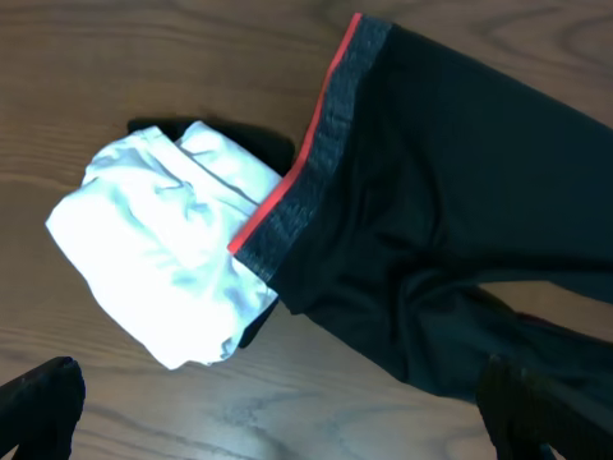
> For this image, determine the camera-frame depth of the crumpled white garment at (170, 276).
37.0 centimeters
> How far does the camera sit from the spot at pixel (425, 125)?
47.6 centimeters
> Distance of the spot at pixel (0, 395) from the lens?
6.8 centimeters
